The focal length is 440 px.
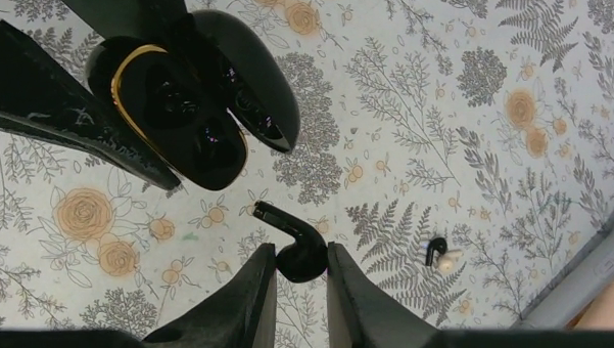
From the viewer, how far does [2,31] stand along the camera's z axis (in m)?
0.083

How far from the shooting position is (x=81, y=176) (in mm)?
328

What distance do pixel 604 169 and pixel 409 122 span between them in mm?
265

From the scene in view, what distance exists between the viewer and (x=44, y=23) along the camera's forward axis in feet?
1.056

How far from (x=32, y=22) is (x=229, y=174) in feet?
0.884

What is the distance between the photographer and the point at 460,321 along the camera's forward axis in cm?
44.2

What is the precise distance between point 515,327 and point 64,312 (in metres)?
0.434

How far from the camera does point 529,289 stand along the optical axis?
0.472m

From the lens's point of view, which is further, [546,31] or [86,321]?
[546,31]

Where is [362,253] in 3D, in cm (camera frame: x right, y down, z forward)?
(5.1, 7.3, 40.6)

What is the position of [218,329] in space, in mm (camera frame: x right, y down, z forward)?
(-16, 27, 76)

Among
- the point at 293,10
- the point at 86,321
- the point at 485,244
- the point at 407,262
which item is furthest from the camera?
the point at 485,244

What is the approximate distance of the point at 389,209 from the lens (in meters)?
0.415

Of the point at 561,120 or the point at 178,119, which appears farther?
the point at 561,120

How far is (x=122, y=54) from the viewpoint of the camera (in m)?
0.119

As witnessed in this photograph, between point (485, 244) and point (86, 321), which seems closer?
point (86, 321)

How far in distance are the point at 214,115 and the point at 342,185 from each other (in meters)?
0.275

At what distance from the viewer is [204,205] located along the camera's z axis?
1.177ft

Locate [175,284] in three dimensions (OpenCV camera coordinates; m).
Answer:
(-0.106, 0.088, 0.350)

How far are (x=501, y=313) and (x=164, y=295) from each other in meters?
0.342

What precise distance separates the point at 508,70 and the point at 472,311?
0.825 ft

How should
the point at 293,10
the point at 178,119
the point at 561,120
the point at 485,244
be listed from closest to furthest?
the point at 178,119 → the point at 293,10 → the point at 485,244 → the point at 561,120

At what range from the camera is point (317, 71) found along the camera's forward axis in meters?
0.392
